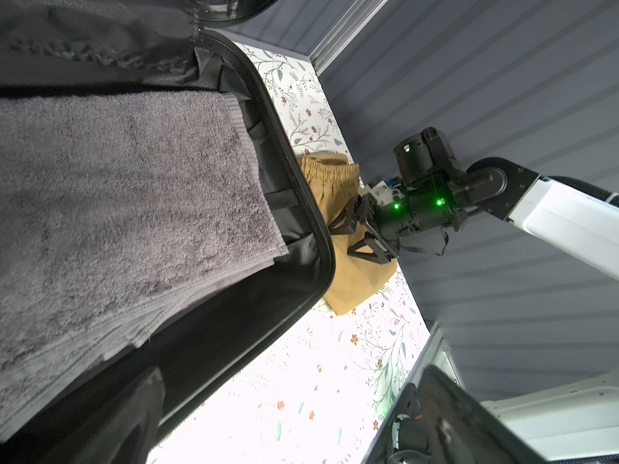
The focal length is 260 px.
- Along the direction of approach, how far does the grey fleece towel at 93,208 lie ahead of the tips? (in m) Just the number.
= 0.148
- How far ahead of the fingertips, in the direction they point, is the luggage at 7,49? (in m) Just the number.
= 0.198
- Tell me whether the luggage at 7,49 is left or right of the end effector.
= left
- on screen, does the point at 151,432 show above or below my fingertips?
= below
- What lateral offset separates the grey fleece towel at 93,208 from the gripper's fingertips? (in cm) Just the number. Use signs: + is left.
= +16.6
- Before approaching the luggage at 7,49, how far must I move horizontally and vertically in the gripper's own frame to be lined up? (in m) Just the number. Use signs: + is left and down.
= (+0.231, -0.118)
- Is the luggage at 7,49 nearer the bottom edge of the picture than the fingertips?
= no
